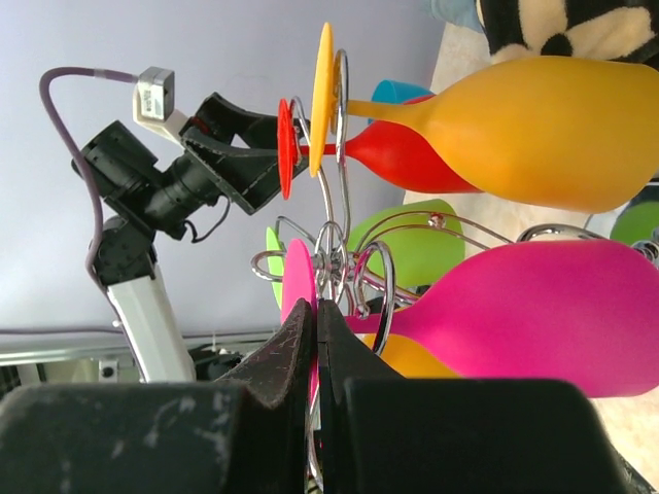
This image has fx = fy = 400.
The camera depth at the spot at pixel (358, 363) is 8.6 centimeters.
The spot at pixel (248, 58) is at a depth of 66.3 centimeters.
In camera coordinates, the spot at pixel (271, 160) has a depth of 39.6 centimeters.
The z-distance from the camera to the spot at pixel (647, 230) is 35.7 centimeters.
